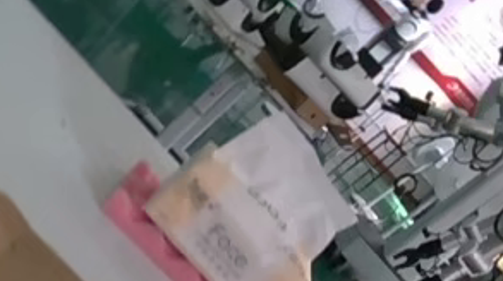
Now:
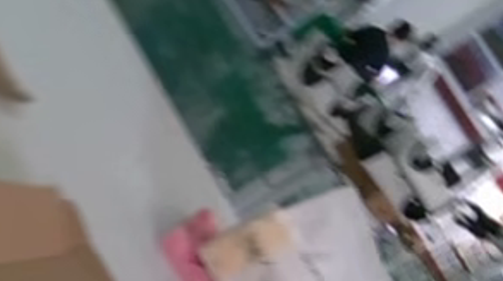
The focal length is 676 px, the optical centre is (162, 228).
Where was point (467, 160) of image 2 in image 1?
[384, 45]
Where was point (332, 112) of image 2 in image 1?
[245, 27]
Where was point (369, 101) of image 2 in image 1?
[280, 8]
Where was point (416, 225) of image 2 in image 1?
[349, 122]
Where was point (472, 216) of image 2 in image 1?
[398, 99]
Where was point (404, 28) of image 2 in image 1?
out of view
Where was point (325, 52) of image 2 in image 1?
out of view
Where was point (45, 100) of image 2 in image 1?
out of view
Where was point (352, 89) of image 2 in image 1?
out of view
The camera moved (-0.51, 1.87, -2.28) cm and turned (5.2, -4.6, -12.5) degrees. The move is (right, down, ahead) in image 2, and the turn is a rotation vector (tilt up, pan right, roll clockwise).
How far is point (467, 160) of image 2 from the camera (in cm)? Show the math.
Match in image 1: (384, 45)
Lens distortion: small
Without the rotation = (384, 45) rotated by (-5.2, 4.6, 12.5) degrees = (470, 163)
Parallax in x = 470 - 467 = 3 px, too small to triangulate
Depth: about 502.8 cm
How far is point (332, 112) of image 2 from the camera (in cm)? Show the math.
Match in image 1: (245, 27)
Lens distortion: small
Without the rotation = (245, 27) rotated by (-5.2, 4.6, 12.5) degrees = (333, 117)
Parallax in y = 117 - 112 = 5 px, too small to triangulate
Depth: about 201.5 cm
